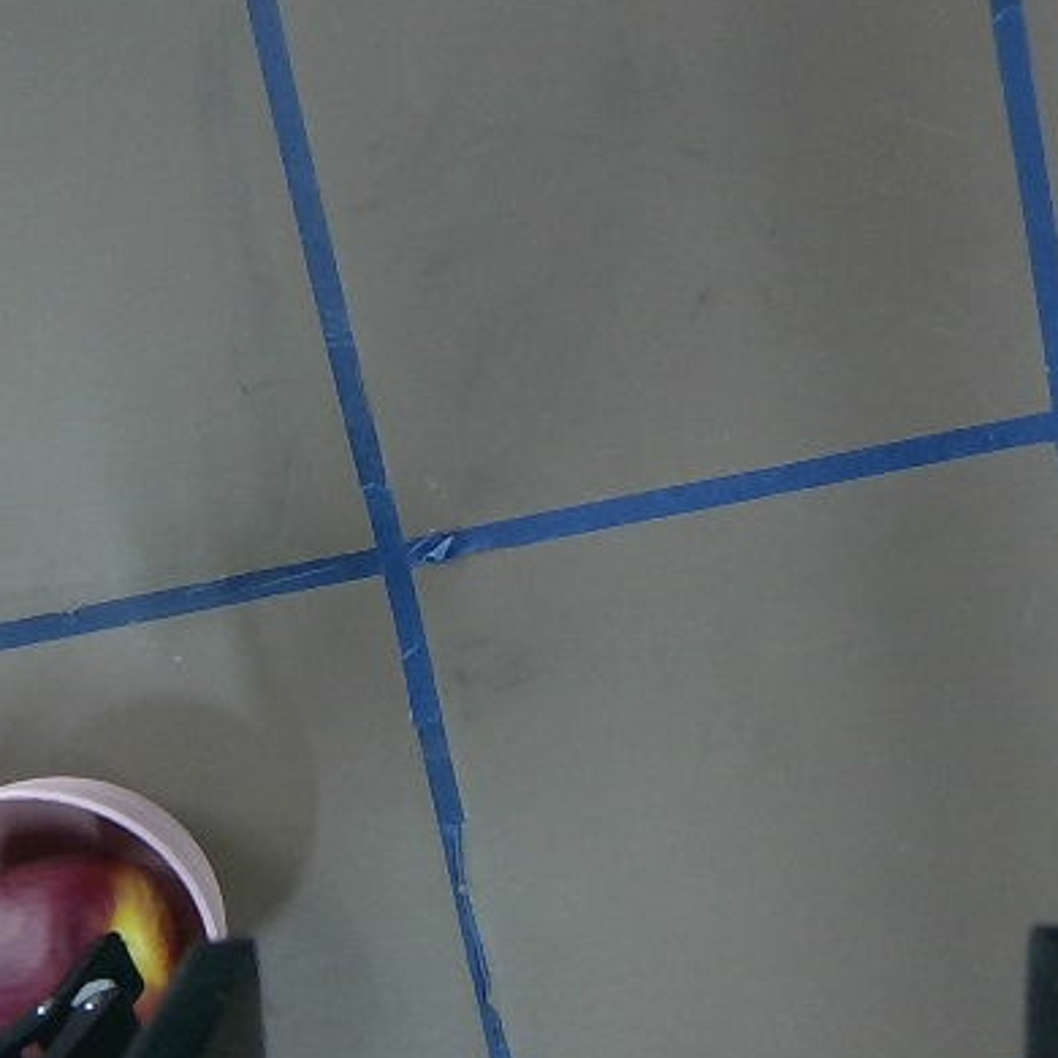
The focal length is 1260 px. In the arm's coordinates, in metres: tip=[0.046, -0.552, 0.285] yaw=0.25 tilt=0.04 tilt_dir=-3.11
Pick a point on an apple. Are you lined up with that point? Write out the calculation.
Apple: at (4, 945)
Where the gripper would land: (615, 596)
Gap right in the picture ≈ -0.202 m
Gap up in the picture ≈ -0.103 m
Picture right, in the arm's axes = (cos(yaw), sin(yaw)) = (cos(0.25), sin(0.25)) = (0.969, 0.247)
Picture up, in the arm's axes = (-sin(yaw), cos(yaw)) = (-0.247, 0.969)
Move = gap right × picture right + gap up × picture up = -0.202 × (0.969, 0.247) + (-0.103) × (-0.247, 0.969) = (-0.170, -0.150) m
Goal = tip + move = (0.046, -0.552) + (-0.170, -0.150) = (-0.124, -0.702) m
Distance to move = √((-0.170)² + (-0.150)²) = 0.227 m
Lined up (within 0.02 m)? 0.227 ≥ 0.02, so no
